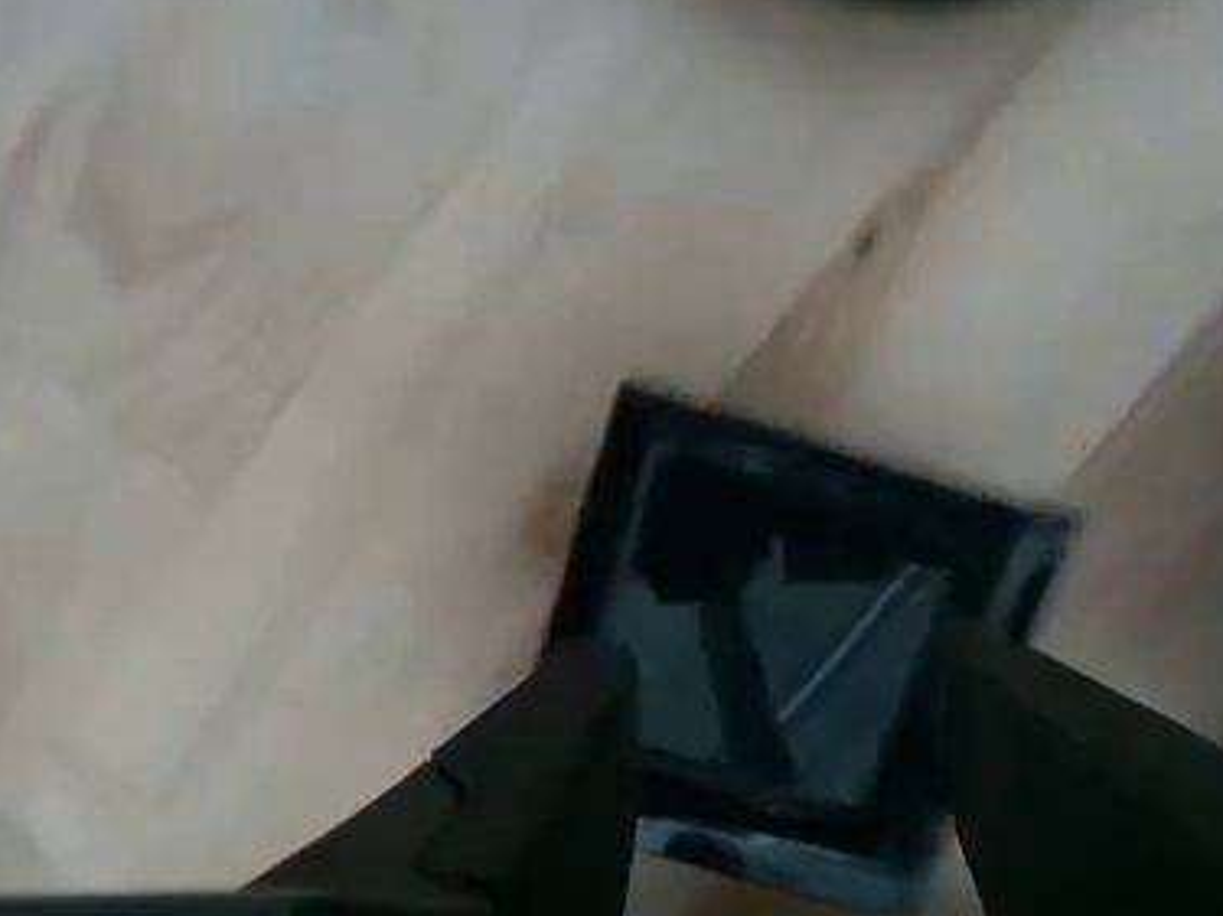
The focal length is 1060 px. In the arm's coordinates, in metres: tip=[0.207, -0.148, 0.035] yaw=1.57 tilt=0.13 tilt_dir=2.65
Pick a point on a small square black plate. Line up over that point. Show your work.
Small square black plate: at (774, 562)
Spot straight below the gripper: (741, 569)
Error right in the image ≈ 0.005 m
Error up in the image ≈ 0.001 m
Image right, in the arm's axes = (cos(yaw), sin(yaw)) = (cos(1.57), sin(1.57)) = (0.001, 1.000)
Image up, in the arm's axes = (-sin(yaw), cos(yaw)) = (-1.000, 0.001)
Move = error right × image right + error up × image up = 0.005 × (0.001, 1.000) + 0.001 × (-1.000, 0.001) = (-0.001, 0.005) m
Goal = tip + move = (0.207, -0.148) + (-0.001, 0.005) = (0.206, -0.143) m
Distance to move = √((-0.001)² + 0.005²) = 0.005 m
Lined up already (within 0.02 m)? 0.005 < 0.02, so yes
